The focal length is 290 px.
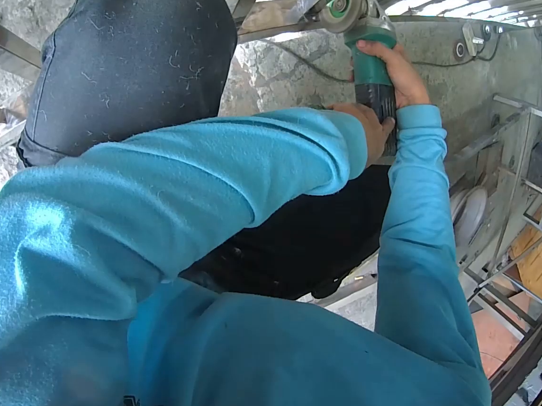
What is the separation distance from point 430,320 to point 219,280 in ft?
0.902

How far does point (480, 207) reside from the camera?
3.606ft

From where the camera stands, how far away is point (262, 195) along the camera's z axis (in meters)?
0.184

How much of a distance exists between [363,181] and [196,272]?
12.27 inches

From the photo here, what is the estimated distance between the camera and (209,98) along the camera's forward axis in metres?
0.174

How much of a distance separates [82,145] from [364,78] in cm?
37.5

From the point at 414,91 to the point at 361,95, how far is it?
8.2 cm

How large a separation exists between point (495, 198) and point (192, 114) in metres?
1.847

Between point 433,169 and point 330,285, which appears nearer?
point 433,169

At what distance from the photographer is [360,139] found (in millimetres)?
238

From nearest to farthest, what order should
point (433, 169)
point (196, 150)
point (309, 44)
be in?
point (196, 150) < point (433, 169) < point (309, 44)

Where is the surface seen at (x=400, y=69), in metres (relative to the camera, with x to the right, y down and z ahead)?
(0.181, -0.184, 0.346)

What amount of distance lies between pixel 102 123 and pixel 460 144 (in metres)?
1.184

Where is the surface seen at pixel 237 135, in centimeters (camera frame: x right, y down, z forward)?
(-2.1, -4.1, 17.5)

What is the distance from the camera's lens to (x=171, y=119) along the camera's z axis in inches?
6.40

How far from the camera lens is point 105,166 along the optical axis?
0.128 m

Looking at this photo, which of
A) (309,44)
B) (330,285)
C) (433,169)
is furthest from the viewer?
(309,44)

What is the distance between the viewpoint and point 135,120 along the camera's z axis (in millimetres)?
149

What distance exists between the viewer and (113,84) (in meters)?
0.127

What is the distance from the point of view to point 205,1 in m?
0.130

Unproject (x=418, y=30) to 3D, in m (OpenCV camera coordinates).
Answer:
(0.433, -0.500, 0.661)

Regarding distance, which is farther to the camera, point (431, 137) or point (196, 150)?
point (431, 137)
